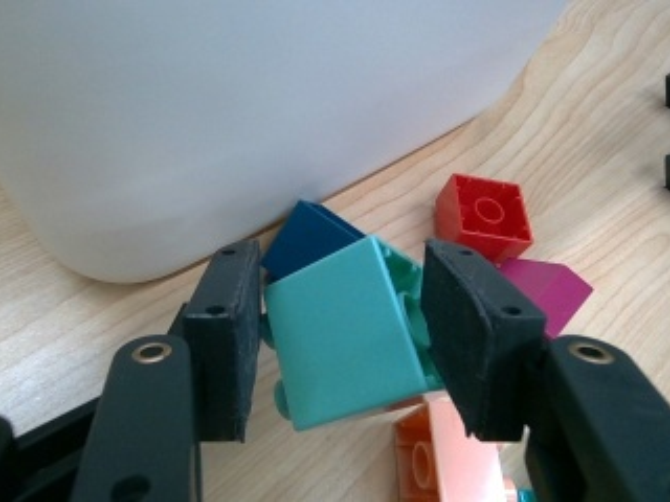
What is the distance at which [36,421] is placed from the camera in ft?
0.437

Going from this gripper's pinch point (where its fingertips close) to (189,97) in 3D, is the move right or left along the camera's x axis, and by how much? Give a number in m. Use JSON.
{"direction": "left", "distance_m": 0.032}

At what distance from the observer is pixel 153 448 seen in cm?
5.1

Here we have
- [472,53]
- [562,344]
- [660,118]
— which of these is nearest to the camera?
[562,344]

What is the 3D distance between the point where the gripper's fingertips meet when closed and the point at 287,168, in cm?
5.3

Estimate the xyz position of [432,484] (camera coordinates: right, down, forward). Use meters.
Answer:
(0.027, 0.065, 0.128)

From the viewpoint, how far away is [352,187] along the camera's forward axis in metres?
0.215

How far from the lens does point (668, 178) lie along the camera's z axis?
258 mm

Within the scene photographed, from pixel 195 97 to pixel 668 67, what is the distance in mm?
372

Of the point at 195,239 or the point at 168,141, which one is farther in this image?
the point at 195,239

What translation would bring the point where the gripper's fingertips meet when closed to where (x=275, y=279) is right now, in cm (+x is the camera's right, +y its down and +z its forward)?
(-2.3, 0.3, 5.5)

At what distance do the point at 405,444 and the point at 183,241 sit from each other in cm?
9.9

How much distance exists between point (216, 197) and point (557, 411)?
0.346 ft

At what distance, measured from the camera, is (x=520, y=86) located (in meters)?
0.287

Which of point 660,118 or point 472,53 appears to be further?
point 660,118

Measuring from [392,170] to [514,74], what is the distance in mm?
76

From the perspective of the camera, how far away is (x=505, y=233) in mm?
202

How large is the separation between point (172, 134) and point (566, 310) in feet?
0.465

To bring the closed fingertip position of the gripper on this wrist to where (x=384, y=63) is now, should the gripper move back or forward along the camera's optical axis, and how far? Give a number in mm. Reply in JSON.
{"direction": "forward", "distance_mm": 24}

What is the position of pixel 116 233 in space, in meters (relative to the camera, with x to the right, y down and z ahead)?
(-0.062, -0.005, 0.124)

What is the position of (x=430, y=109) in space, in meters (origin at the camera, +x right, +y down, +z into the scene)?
(0.039, -0.059, 0.192)

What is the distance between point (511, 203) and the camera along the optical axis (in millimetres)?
204

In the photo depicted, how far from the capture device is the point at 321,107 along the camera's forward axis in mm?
134

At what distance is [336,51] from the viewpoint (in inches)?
4.60

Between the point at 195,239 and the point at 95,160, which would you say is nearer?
the point at 95,160

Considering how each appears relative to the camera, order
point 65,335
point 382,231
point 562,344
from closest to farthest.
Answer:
point 562,344 → point 65,335 → point 382,231

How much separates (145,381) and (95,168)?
6.0 cm
